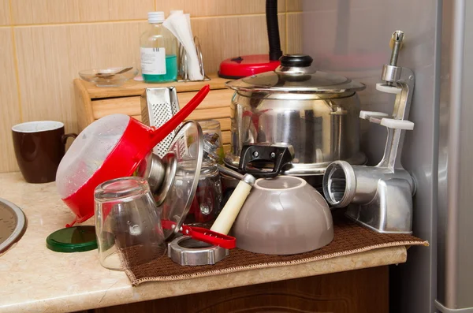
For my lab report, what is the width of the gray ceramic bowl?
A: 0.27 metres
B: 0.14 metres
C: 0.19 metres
B: 0.14 metres
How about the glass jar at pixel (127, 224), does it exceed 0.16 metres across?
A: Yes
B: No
B: No
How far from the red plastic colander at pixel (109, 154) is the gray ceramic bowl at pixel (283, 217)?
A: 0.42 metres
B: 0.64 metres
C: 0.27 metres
C: 0.27 metres
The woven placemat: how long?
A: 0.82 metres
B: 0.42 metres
B: 0.42 metres
